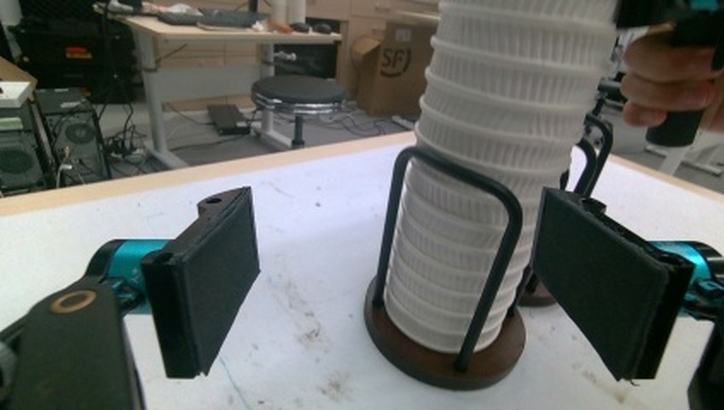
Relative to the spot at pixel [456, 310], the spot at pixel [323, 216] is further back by 6.1 in.
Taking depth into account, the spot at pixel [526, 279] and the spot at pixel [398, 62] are 106.2 in apart.
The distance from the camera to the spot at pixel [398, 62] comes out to 106.4 in.
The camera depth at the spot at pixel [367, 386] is 8.2 in.
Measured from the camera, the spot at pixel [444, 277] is 7.7 in away.
